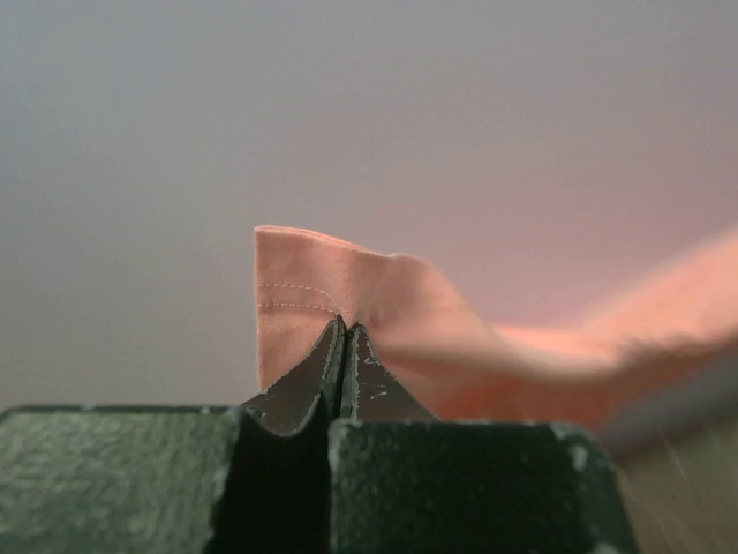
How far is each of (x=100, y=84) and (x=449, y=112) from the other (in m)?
0.243

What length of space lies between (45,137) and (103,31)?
0.087 m

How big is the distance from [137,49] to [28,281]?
210 mm

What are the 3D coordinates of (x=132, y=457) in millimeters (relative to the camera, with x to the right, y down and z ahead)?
(-17, 13, 32)

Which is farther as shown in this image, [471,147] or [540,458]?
[471,147]

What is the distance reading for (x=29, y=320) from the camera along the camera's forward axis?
382 mm

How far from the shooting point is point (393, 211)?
0.330 m

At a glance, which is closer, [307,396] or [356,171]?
[307,396]

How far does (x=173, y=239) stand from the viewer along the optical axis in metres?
0.359

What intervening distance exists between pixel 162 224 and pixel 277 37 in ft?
0.543

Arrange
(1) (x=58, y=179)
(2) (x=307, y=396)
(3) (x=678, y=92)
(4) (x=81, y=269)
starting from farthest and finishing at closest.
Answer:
(4) (x=81, y=269) → (1) (x=58, y=179) → (3) (x=678, y=92) → (2) (x=307, y=396)

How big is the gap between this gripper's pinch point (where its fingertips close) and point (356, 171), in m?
0.202

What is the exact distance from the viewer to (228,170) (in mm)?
337

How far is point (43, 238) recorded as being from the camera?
1.164 feet

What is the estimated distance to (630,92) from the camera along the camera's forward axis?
0.292 metres

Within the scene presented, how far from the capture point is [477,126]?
0.307 metres

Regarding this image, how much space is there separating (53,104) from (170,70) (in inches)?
3.35

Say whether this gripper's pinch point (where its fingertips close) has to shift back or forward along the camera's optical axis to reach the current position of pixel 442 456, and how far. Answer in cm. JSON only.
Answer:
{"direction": "back", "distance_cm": 11.7}

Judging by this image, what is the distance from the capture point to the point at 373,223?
33.4 cm

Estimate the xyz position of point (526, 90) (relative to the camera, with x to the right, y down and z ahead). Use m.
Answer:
(0.106, -0.126, 0.299)

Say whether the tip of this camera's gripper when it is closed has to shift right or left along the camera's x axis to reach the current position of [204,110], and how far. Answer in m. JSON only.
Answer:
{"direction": "left", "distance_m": 0.111}

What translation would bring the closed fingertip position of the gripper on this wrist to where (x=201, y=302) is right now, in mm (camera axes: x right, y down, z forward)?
(-132, 1, 225)

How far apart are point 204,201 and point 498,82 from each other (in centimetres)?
22.9

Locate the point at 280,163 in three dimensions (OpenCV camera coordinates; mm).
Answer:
(-64, -86, 332)

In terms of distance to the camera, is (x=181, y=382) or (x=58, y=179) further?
(x=181, y=382)

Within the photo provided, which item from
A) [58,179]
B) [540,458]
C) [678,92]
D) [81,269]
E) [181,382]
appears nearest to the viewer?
[540,458]

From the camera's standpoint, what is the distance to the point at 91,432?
0.033 meters
